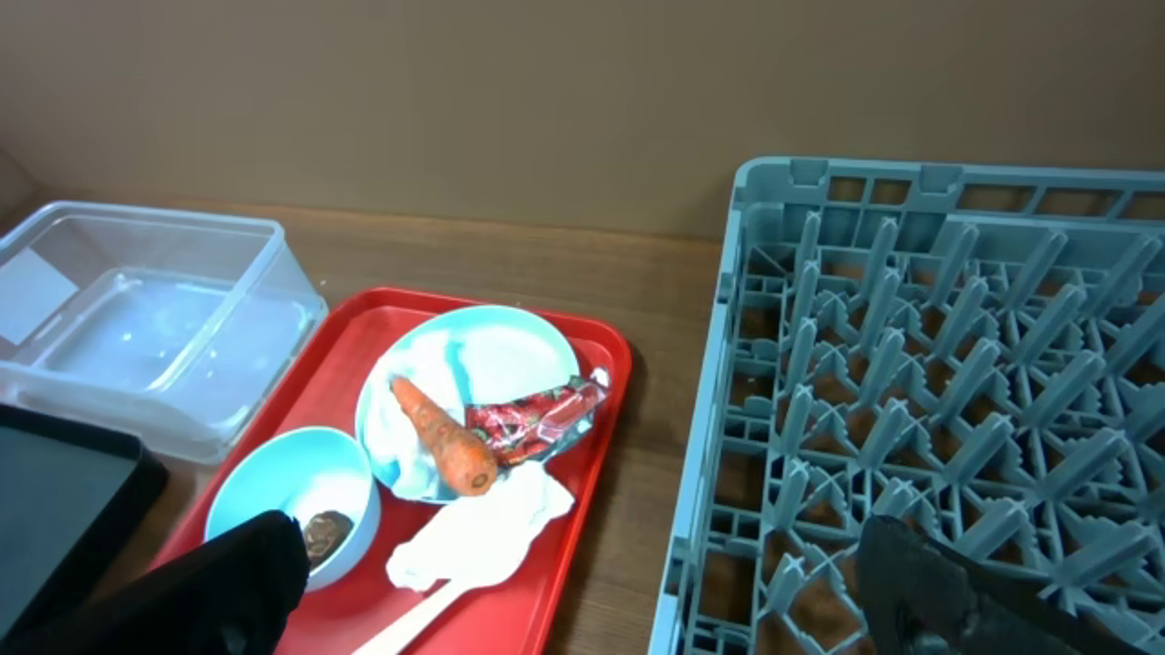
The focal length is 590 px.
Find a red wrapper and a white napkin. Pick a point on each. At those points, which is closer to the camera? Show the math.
Red wrapper: pixel (528, 428), depth ≈ 43.1 cm
White napkin: pixel (486, 526), depth ≈ 39.0 cm
Depths: 39.0 < 43.1
Answer: white napkin
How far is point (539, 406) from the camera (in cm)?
44.1
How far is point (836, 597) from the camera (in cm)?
35.4
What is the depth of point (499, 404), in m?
0.456
